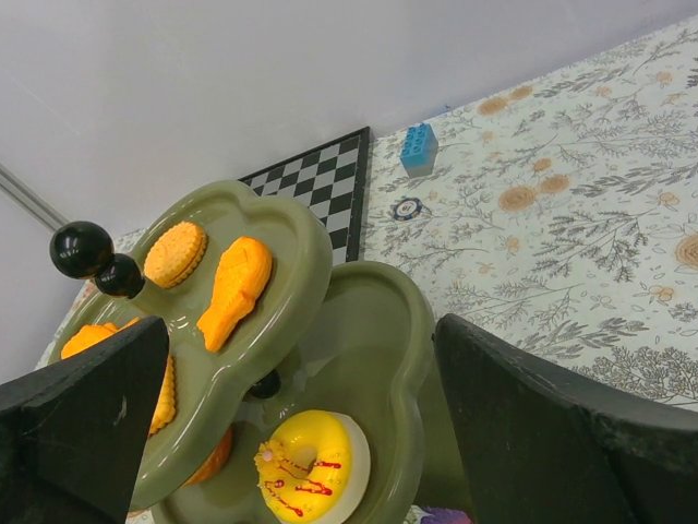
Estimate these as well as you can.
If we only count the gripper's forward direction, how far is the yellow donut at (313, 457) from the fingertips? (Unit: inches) about 0.3 in
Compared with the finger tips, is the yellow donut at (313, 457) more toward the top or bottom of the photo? bottom
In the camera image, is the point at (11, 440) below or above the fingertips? below
